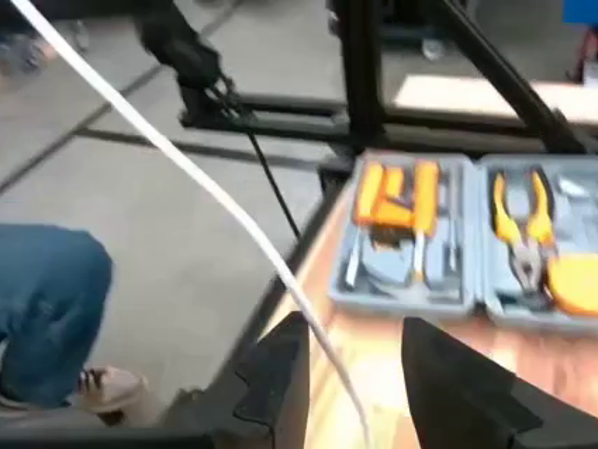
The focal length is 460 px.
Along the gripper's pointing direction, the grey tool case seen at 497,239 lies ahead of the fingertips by 0.287 meters.
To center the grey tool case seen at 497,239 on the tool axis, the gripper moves 0.150 meters right and 0.073 meters down.
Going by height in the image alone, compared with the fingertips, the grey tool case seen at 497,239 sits higher.
